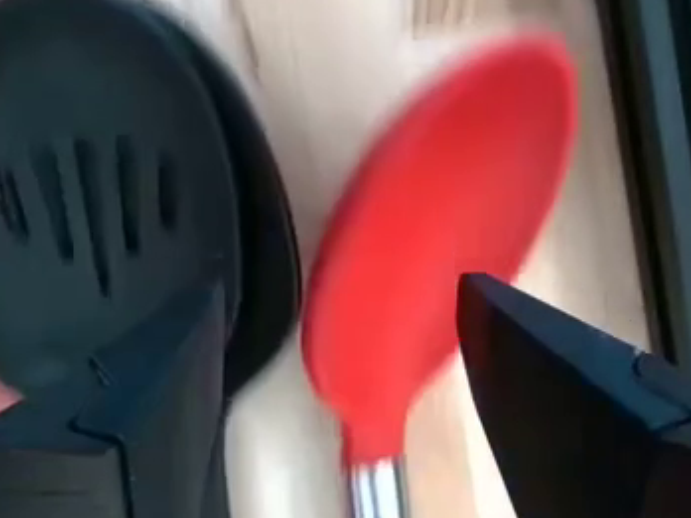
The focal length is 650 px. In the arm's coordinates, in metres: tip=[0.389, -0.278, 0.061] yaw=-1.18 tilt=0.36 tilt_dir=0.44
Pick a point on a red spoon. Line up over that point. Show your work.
Red spoon: at (443, 205)
Where the gripper would land: (346, 285)
Error right in the image ≈ 0.021 m
Error up in the image ≈ 0.016 m
Image right, in the arm's axes = (cos(yaw), sin(yaw)) = (cos(-1.18), sin(-1.18)) = (0.381, -0.925)
Image up, in the arm's axes = (-sin(yaw), cos(yaw)) = (0.925, 0.381)
Move = error right × image right + error up × image up = 0.021 × (0.381, -0.925) + 0.016 × (0.925, 0.381) = (0.023, -0.013) m
Target = tip + move = (0.389, -0.278) + (0.023, -0.013) = (0.412, -0.291) m
Distance to move = √(0.023² + (-0.013)²) = 0.026 m
Lined up before moving (within 0.02 m)? 0.026 ≥ 0.02, so no
